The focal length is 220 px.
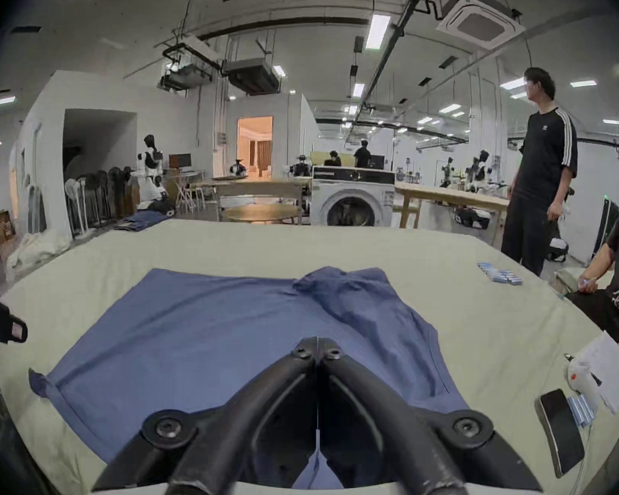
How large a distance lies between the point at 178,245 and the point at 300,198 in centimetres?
116.6

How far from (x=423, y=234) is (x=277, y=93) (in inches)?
253.01

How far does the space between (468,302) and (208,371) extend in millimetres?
559

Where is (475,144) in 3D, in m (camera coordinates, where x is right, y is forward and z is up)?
(4.873, 4.609, 3.049)

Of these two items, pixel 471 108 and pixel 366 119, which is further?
pixel 366 119

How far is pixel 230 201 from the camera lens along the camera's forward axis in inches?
147.40

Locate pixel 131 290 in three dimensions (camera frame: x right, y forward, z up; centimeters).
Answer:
(-43.8, 40.8, -10.7)

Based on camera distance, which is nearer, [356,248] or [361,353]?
[361,353]

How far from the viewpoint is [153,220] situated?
0.95 metres

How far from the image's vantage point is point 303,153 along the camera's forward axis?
6.46m

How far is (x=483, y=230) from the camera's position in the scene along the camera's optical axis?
128.39 inches

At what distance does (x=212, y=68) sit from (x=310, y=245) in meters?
6.64

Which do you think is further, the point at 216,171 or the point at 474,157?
the point at 216,171

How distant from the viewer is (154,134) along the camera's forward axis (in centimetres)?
385.6

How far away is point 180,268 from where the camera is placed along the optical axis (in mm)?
547

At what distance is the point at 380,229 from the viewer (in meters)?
1.00

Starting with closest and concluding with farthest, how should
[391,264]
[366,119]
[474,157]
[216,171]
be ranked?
[391,264]
[474,157]
[216,171]
[366,119]

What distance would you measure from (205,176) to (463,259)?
6406 millimetres

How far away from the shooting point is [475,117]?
4.34 m

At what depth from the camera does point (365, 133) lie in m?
7.06

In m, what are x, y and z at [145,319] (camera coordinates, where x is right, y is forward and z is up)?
(-0.326, 0.335, -0.143)

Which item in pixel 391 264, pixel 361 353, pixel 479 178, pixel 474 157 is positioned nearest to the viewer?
pixel 361 353

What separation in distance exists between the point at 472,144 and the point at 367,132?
3732 millimetres
